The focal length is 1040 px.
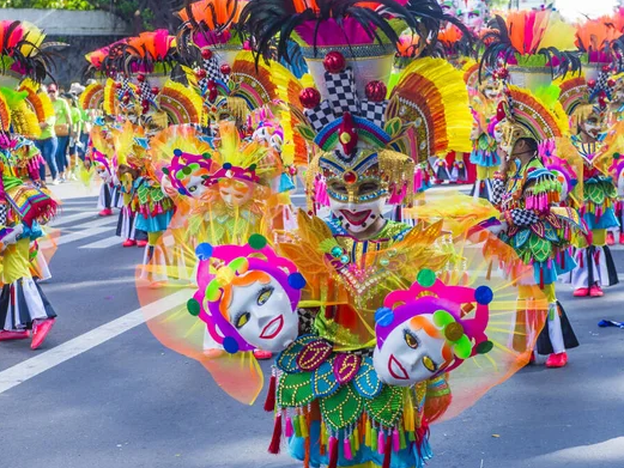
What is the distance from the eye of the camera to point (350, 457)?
3739 millimetres

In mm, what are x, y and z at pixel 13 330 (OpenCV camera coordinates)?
(-2374, 772, 8250)

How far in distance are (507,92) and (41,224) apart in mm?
3791

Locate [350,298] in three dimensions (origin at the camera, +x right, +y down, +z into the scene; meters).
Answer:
(0.14, 0.23, 3.70)

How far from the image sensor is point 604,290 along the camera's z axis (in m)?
9.74

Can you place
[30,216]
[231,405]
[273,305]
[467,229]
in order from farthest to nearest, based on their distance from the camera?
[30,216], [231,405], [467,229], [273,305]

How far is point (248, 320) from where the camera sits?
3.53 metres

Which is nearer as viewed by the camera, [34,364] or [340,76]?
[340,76]

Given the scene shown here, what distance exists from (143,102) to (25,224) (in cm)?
317

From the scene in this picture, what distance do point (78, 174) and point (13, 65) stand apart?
13.8 m

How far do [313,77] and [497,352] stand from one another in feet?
3.93

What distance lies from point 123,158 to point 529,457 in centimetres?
759

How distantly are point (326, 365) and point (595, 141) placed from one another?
6.72 metres

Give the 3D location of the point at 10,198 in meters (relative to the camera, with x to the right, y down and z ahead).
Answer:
(-2.22, -0.26, 7.63)

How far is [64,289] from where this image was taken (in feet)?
34.9

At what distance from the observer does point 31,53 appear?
8083mm

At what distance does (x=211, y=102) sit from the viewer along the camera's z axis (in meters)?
8.62

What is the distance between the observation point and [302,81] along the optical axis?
3.95 metres

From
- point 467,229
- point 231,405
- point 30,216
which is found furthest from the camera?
point 30,216

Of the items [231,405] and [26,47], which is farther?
[26,47]

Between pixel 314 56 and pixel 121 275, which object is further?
pixel 121 275

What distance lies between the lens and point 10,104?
311 inches

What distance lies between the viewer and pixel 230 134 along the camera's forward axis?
7694 mm
